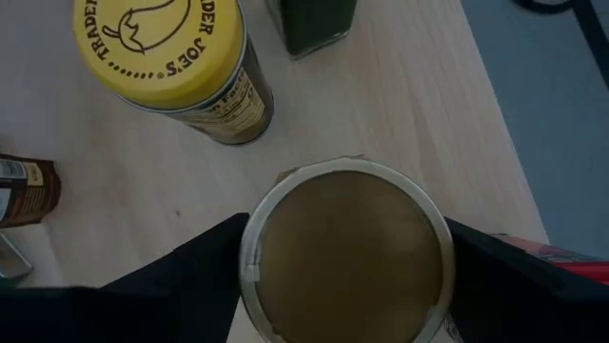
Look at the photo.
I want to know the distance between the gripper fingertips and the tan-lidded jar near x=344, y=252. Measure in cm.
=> 2.9
